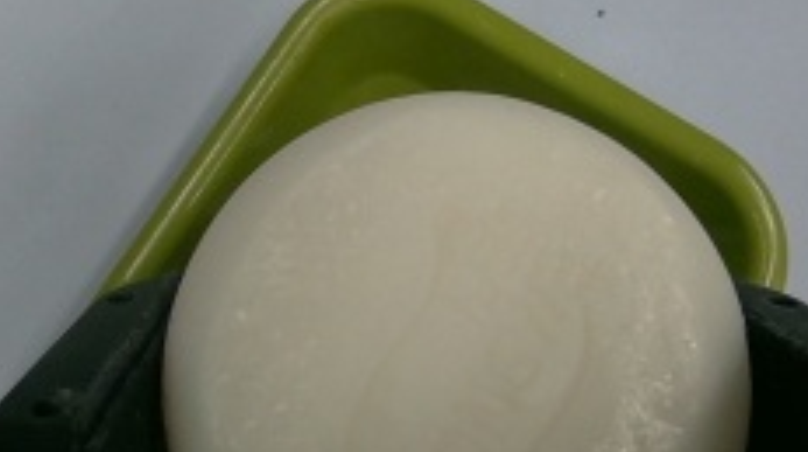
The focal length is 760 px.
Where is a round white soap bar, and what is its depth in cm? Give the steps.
Pixel: (459, 373)
Edges: (166, 392), (746, 392)
Apparent size = 746 - 166 = 580 px
Physical size ≈ 6.0 cm
Distance from the camera = focal length · physical size / apparent size = 760 · 6.0 / 580 = 7.9 cm
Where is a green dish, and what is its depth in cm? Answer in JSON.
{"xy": [393, 36], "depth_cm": 14.2}
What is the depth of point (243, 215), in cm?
8.1
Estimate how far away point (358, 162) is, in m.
0.080
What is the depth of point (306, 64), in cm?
13.5
